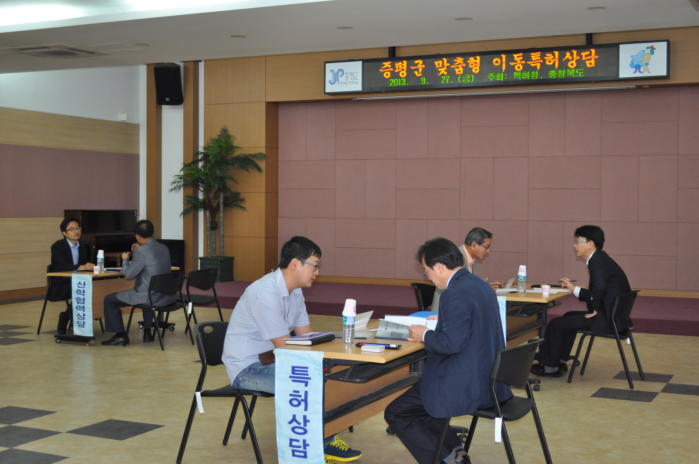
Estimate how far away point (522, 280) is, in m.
7.926
